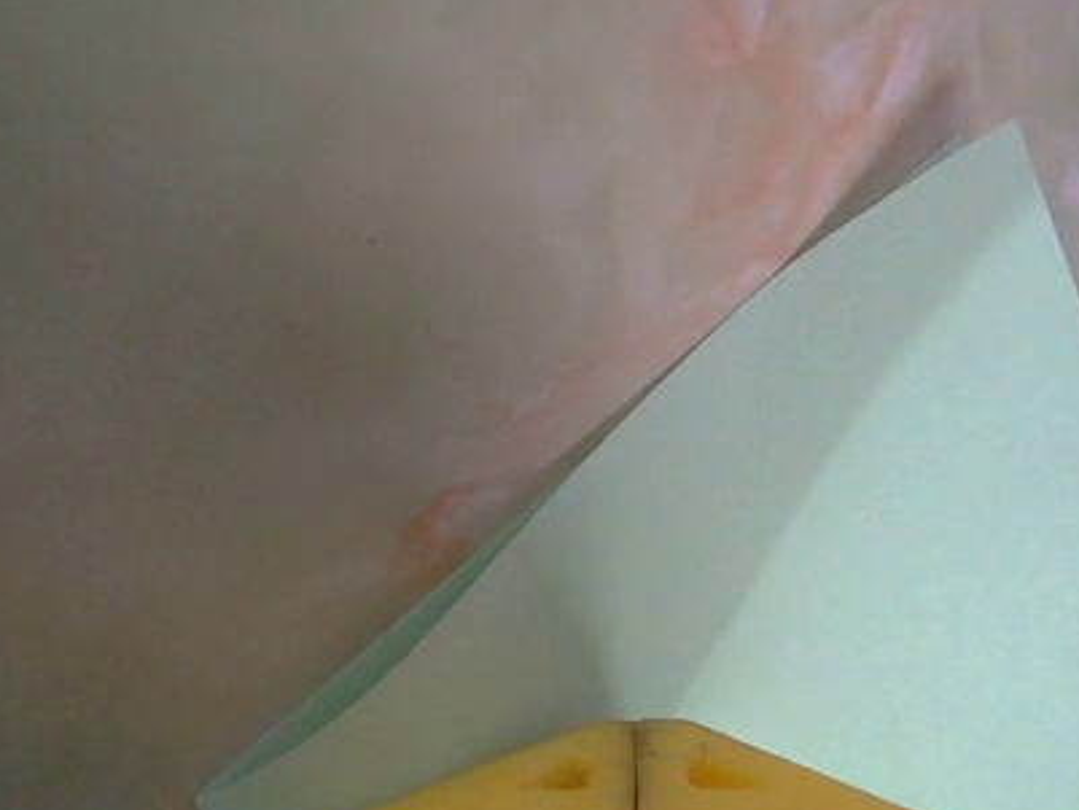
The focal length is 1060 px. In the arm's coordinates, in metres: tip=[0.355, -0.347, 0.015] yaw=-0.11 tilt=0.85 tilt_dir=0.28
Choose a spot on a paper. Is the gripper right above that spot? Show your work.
Paper: pixel (873, 544)
Spot straight below the gripper: (636, 706)
Offset right in the image: about 0.032 m
Offset up in the image: about 0.008 m
Image right, in the arm's axes = (cos(yaw), sin(yaw)) = (cos(-0.11), sin(-0.11)) = (0.994, -0.110)
Image up, in the arm's axes = (-sin(yaw), cos(yaw)) = (0.110, 0.994)
Move = offset right * image right + offset up * image up = 0.032 * (0.994, -0.110) + 0.008 * (0.110, 0.994) = (0.033, 0.004) m
Goal = tip + move = (0.355, -0.347) + (0.033, 0.004) = (0.388, -0.343) m
Length of the move = sqrt(0.033^2 + 0.004^2) = 0.033 m
Lined up (within 0.02 m)? 0.033 >= 0.02, so no
